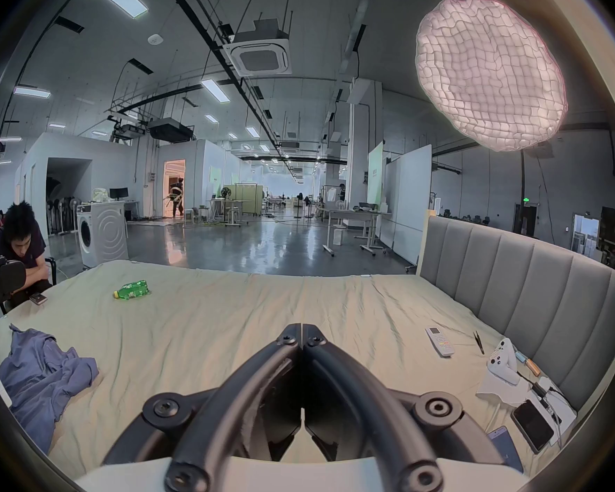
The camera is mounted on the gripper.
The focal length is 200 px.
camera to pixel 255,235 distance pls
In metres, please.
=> Approximately 4.371 metres.
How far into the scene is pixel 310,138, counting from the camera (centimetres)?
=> The camera is 735.1 centimetres from pixel 310,138.
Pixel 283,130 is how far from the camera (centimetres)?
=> Close to 716.3 centimetres.
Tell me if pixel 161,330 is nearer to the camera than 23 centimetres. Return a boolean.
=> False
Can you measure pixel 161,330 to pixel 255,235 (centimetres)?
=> Best guess: 401.6 centimetres.
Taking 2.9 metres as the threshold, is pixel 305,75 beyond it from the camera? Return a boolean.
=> True
